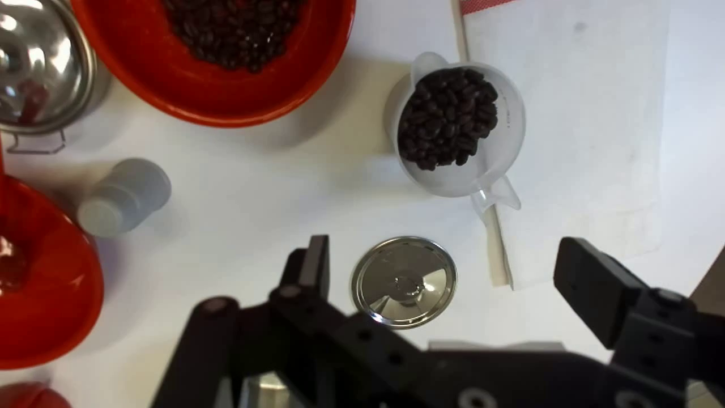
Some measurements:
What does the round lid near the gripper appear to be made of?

It appears to be made of shiny metal, perhaps stainless steel.

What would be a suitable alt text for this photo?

A black robotic gripper hovers over a white table set with bowls, a cup of dark beans and metal kitchenware.

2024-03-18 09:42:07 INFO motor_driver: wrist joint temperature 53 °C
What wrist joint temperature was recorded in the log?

53 °C

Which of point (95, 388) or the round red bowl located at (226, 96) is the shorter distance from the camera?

the round red bowl located at (226, 96)

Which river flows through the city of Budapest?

The Danube

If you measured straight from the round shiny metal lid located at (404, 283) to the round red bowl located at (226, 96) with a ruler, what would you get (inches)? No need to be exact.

9 in

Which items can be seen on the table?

Red bowls, dark beans, a clear cup, a metal lid, a grey cup, a metal pot and a white cloth

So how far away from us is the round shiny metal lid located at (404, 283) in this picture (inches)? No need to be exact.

15 in

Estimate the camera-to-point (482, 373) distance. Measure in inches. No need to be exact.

3 in

